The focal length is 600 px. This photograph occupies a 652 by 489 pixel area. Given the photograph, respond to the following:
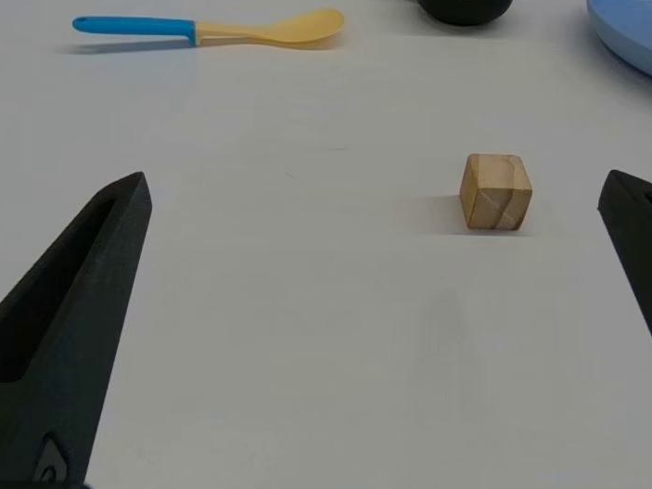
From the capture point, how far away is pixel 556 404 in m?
0.210

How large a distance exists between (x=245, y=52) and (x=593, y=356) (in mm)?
285

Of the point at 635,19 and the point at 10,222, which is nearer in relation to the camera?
the point at 10,222

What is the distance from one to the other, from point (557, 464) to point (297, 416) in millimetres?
86

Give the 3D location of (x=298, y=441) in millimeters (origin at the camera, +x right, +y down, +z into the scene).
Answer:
(-9, 64, 198)

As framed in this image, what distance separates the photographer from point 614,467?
19.5 centimetres

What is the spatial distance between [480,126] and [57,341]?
29.9cm

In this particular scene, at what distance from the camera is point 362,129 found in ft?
1.086

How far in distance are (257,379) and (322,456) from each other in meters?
0.036

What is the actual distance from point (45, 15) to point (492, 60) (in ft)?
1.046

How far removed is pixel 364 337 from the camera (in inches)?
9.01

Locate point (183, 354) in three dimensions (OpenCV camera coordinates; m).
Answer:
(-0.052, 0.040, 0.221)

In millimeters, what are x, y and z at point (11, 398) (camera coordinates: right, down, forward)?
(-37, 18, 72)

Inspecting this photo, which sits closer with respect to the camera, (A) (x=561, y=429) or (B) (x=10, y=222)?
(A) (x=561, y=429)

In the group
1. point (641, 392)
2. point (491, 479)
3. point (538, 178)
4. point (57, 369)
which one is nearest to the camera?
point (57, 369)

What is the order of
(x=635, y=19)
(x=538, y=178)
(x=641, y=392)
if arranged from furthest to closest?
(x=635, y=19)
(x=538, y=178)
(x=641, y=392)

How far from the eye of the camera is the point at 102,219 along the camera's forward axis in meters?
0.105

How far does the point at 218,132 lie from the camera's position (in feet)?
1.066

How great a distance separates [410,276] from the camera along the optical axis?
253mm

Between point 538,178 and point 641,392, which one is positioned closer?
point 641,392

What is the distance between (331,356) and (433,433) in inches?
1.78

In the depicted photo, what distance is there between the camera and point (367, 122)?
0.338 m

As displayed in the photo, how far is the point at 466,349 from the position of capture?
0.227 meters
